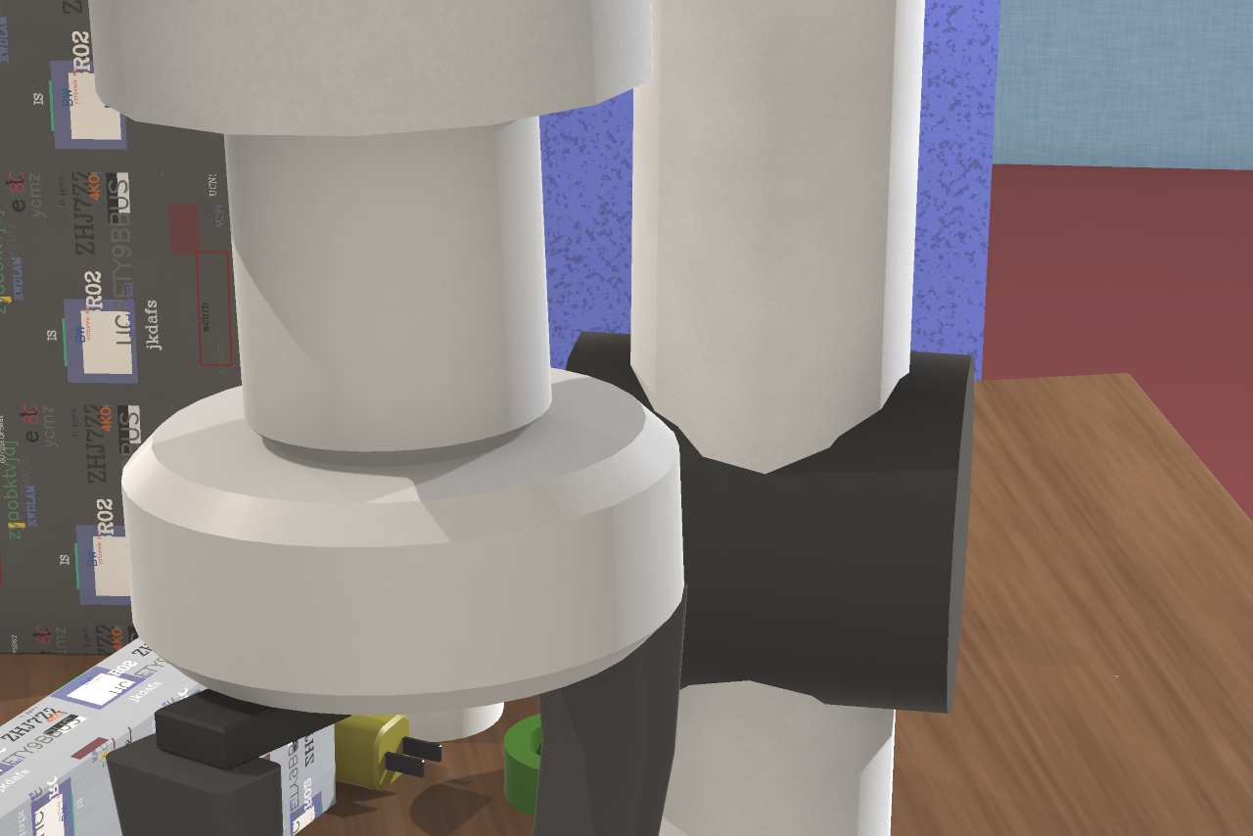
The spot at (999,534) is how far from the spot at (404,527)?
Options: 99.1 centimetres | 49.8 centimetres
99.1 centimetres
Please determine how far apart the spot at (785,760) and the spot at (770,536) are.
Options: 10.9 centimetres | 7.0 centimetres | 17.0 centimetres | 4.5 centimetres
7.0 centimetres
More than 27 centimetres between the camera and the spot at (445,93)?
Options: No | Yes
Yes
